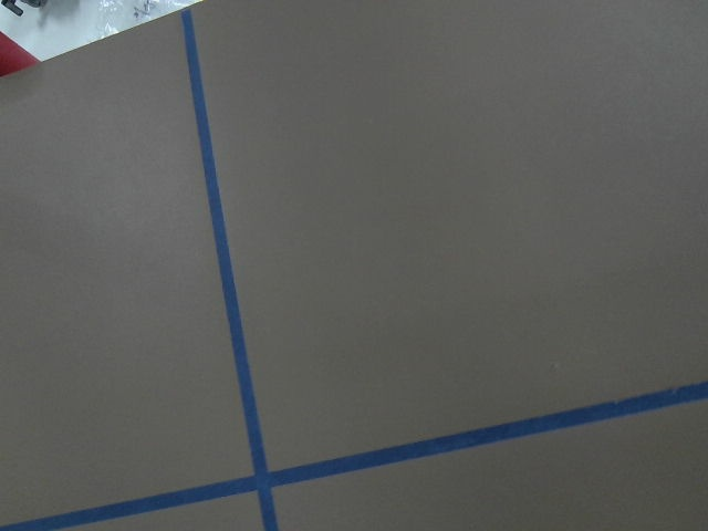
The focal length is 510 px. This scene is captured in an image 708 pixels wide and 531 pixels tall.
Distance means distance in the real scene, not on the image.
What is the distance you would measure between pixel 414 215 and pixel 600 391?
166 mm

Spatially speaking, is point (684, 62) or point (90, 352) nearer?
point (684, 62)

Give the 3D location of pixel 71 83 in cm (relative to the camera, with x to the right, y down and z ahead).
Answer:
(-25.6, -16.7, 46.3)

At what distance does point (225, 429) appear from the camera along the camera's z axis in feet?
1.20

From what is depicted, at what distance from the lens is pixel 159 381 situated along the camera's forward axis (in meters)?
0.39

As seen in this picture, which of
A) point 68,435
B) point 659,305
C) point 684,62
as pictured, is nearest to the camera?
point 659,305

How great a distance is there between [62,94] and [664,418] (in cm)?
53.6

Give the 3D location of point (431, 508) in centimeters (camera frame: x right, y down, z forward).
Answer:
(4.9, 15.2, 32.6)

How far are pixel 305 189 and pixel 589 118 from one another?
8.14 inches

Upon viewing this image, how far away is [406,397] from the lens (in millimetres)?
344

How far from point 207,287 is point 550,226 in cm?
25.2

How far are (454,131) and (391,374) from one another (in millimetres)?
180

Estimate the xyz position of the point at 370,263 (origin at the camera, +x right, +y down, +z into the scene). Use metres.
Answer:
(0.011, -0.003, 0.368)

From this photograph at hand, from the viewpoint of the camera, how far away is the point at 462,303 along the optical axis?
348mm

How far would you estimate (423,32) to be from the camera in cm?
39.6

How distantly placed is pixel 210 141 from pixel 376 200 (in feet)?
0.49

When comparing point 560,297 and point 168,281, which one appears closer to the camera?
point 560,297

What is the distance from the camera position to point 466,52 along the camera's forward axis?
385 millimetres

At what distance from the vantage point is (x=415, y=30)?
15.68 inches

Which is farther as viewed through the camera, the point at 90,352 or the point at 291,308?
the point at 90,352

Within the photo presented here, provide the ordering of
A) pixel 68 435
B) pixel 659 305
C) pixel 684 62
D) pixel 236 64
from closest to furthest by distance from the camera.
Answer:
pixel 659 305 < pixel 684 62 < pixel 68 435 < pixel 236 64

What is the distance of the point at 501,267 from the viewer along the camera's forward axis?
34.7cm

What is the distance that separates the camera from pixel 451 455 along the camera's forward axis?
330 mm
